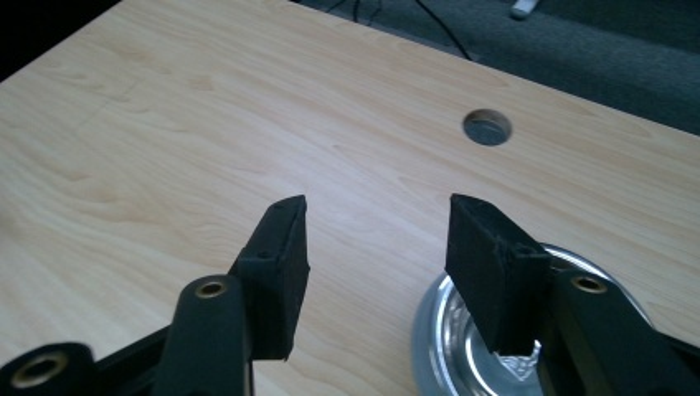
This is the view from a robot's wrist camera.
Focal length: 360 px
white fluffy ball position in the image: white fluffy ball not found
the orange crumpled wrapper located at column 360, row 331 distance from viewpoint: not in this picture
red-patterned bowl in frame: nope
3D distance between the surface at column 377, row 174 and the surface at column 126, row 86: 0.328 meters
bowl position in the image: column 461, row 347
